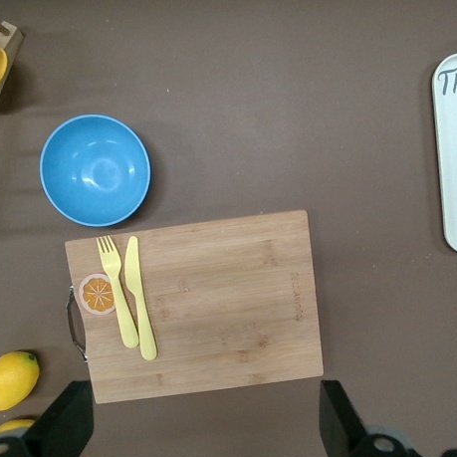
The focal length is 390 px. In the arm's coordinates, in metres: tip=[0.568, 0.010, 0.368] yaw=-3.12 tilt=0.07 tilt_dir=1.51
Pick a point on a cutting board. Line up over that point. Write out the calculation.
Cutting board: at (218, 299)
Going straight down, the gripper lands at: (225, 247)
Error right in the image ~ -0.011 m
Error up in the image ~ -0.072 m
Image right, in the arm's axes = (cos(yaw), sin(yaw)) = (cos(-3.12), sin(-3.12)) = (-1.000, -0.022)
Image up, in the arm's axes = (-sin(yaw), cos(yaw)) = (0.022, -1.000)
Move = error right * image right + error up * image up = -0.011 * (-1.000, -0.022) + (-0.072) * (0.022, -1.000) = (0.009, 0.072) m
Goal = tip + move = (0.568, 0.010) + (0.009, 0.072) = (0.577, 0.082) m
Distance to move = sqrt(0.009**2 + 0.072**2) = 0.073 m
Lined up before moving (within 0.02 m)? 0.073 >= 0.02, so no
